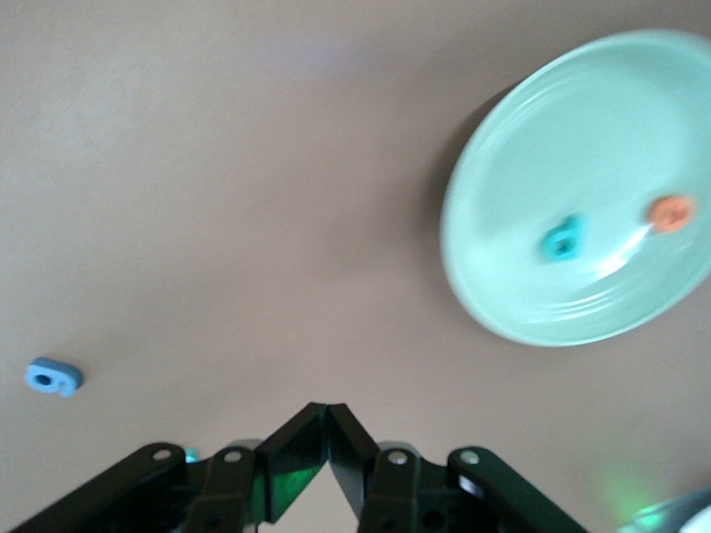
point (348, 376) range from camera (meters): 0.341
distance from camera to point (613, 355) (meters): 0.353
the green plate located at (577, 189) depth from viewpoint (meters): 0.282
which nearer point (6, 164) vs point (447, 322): point (6, 164)
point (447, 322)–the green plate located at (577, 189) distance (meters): 0.129
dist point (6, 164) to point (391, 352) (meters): 0.278
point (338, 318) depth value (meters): 0.316
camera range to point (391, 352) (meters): 0.334
